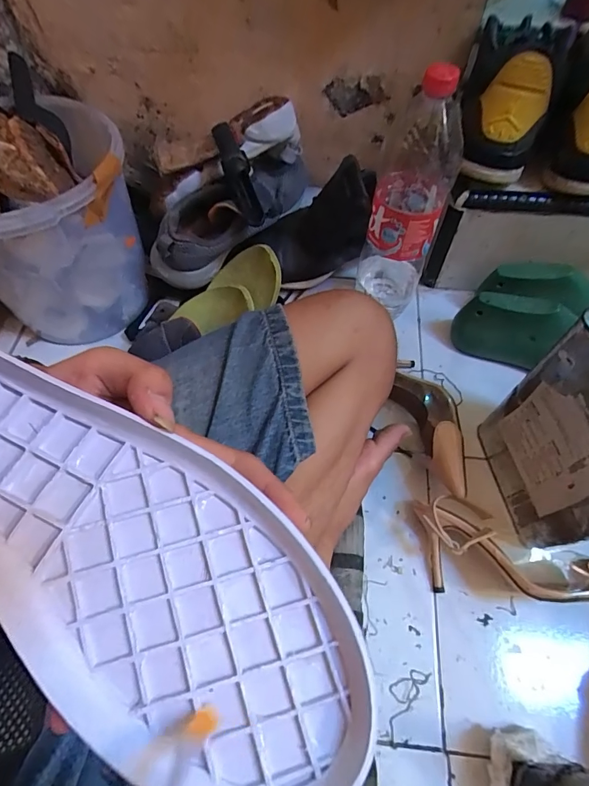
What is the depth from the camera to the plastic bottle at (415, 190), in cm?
51.2
